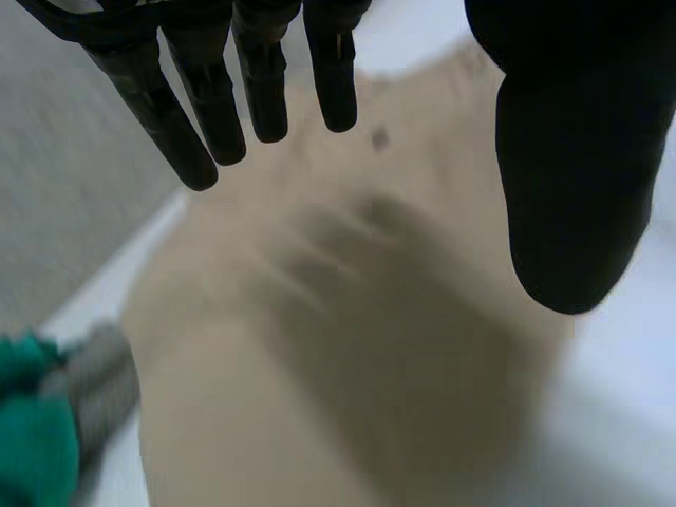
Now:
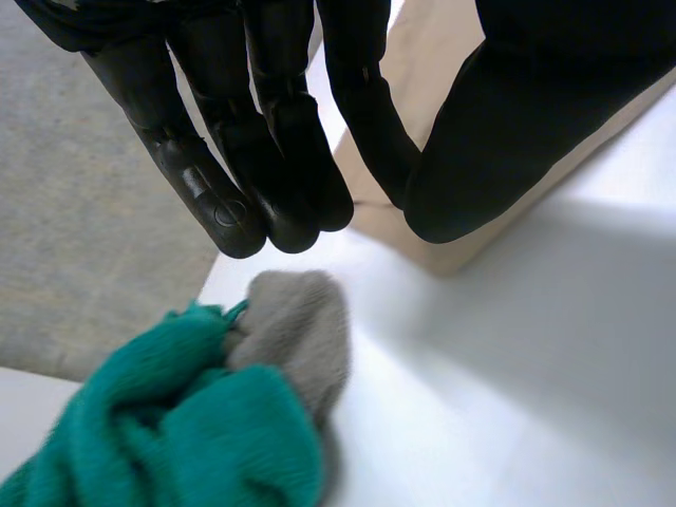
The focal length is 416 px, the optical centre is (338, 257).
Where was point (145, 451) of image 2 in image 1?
out of view
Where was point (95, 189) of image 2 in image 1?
out of view
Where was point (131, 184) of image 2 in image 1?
[18, 198]
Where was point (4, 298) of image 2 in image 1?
out of view
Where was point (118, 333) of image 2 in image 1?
out of view
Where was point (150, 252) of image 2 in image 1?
[15, 265]
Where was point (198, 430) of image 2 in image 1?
out of view
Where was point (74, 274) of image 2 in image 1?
out of view
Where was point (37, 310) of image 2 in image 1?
out of view
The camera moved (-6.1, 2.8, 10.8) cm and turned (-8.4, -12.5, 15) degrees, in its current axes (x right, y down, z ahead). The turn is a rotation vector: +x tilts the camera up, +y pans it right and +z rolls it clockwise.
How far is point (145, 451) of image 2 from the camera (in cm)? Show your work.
Same point in image 1: out of view, so can't triangulate
Estimated depth ≈ 21.0 cm
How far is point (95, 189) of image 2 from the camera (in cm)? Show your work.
Same point in image 1: out of view, so can't triangulate
Estimated depth ≈ 54.5 cm
